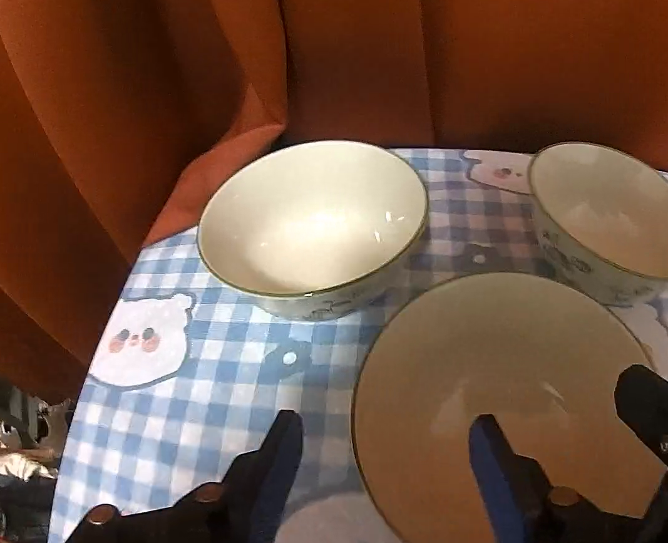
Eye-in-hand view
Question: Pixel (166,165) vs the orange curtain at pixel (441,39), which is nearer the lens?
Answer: The orange curtain at pixel (441,39)

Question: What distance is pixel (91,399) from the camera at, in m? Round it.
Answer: Roughly 0.23 m

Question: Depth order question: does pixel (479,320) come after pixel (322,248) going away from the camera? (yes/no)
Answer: No

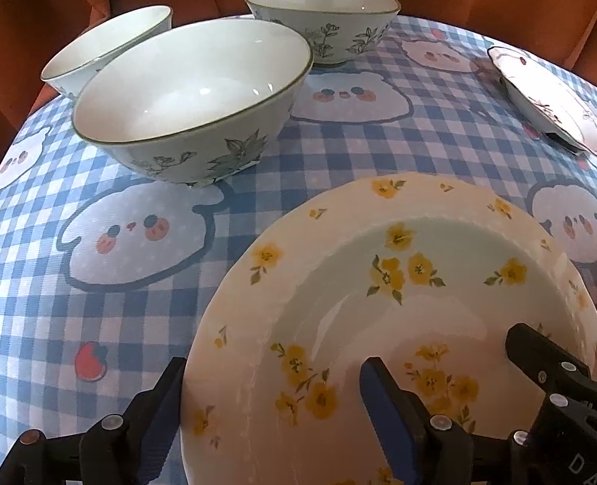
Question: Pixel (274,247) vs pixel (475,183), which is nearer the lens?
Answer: Pixel (274,247)

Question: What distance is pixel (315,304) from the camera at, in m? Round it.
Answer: Roughly 0.12 m

